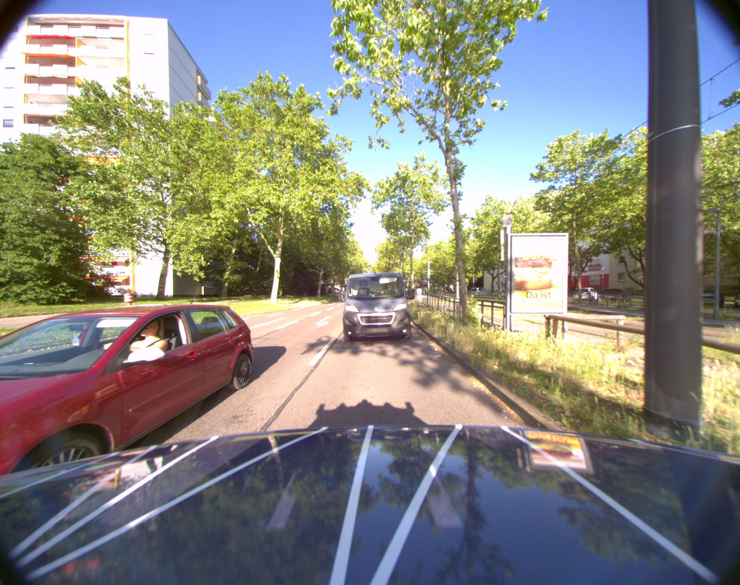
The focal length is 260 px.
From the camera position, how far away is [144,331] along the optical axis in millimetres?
2829

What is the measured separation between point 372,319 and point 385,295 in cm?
145

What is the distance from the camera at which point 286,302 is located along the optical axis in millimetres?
31027

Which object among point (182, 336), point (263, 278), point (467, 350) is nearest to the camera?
point (182, 336)

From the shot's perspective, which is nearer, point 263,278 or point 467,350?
point 467,350

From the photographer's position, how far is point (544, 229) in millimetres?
34712

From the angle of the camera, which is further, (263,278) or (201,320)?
(263,278)

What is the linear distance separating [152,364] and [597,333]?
6.23m

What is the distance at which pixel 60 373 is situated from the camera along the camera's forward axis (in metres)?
3.06

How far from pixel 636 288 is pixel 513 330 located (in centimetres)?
4331

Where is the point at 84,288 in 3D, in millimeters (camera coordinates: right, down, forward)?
(-19166, -426, 17380)

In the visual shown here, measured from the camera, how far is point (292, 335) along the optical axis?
10.5 metres

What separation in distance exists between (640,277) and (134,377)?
2088 inches

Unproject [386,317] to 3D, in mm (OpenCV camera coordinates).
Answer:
(419, 612, 7285)

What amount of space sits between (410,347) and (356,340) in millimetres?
1567

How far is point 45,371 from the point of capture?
285cm

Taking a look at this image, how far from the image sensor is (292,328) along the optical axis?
40.7ft

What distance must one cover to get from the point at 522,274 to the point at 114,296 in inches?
1131

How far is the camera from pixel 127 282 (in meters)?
38.4

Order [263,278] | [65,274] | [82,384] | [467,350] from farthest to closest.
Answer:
[263,278], [65,274], [467,350], [82,384]

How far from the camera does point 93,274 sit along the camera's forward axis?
19.7 metres

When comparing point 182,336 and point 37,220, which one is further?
point 37,220

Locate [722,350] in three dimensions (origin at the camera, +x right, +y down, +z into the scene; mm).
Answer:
(8249, 1281, 6102)
